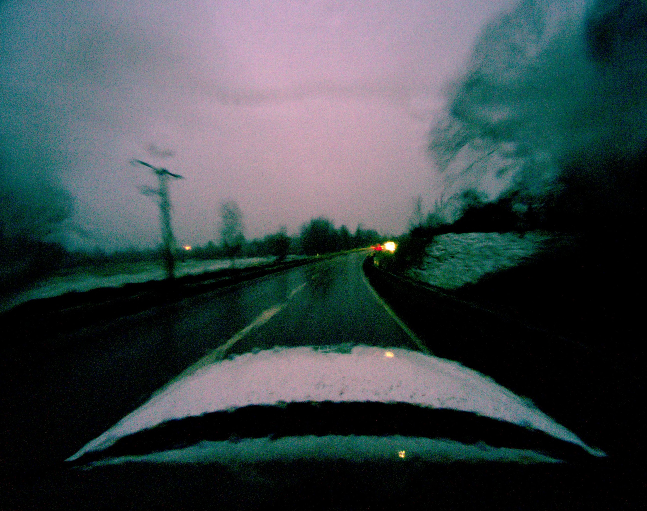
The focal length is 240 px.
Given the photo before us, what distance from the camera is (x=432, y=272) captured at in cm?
2248

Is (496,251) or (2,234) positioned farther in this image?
(496,251)

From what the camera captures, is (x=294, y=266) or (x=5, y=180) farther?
(x=294, y=266)

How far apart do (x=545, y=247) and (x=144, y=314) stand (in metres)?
12.8

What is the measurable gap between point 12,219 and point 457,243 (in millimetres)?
28692

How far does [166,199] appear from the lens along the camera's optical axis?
63.3ft

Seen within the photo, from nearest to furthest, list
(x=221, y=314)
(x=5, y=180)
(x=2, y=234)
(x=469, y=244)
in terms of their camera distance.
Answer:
(x=221, y=314)
(x=5, y=180)
(x=2, y=234)
(x=469, y=244)

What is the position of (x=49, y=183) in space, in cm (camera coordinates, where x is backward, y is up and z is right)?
(-863, 249, -994)

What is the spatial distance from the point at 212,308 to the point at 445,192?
10.1 meters

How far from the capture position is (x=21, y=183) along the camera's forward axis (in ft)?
27.1

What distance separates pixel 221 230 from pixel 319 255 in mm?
20647

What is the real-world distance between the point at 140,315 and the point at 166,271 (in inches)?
600

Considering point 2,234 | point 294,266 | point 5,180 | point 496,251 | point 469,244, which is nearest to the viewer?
point 5,180

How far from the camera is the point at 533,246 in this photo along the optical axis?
779cm

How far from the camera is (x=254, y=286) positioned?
16909mm

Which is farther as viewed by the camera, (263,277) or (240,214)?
(240,214)

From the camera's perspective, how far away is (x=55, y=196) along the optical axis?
904cm

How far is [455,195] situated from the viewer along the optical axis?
10.5 meters

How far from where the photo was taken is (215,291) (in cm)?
1043

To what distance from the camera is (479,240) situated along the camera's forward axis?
76.3 ft

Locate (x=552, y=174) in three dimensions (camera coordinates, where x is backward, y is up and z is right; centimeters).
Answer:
(-658, 213, 609)

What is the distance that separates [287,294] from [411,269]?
18.5 meters

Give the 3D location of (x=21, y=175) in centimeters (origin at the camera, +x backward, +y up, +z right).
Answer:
(-719, 231, -910)
